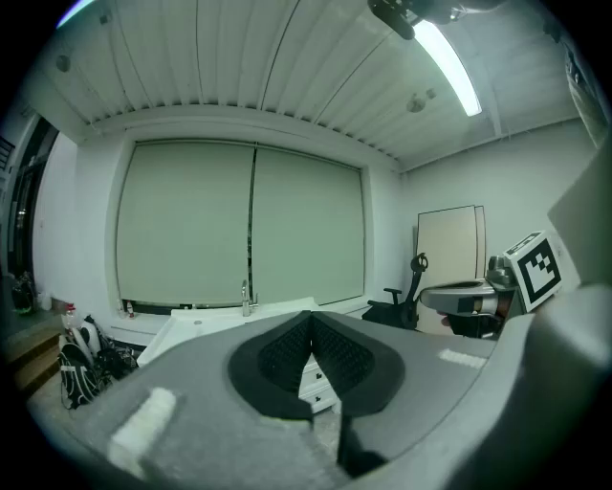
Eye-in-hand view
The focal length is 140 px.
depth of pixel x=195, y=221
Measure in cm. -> Close to 130.5 centimetres.
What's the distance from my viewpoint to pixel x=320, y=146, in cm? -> Around 175.7 centimetres.
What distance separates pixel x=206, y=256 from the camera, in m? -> 1.337 metres.
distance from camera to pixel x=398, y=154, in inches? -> Approximately 83.5 inches.
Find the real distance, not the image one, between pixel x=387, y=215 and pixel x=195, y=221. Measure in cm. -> Looks like 266.0 centimetres.
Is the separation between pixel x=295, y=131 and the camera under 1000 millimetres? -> no
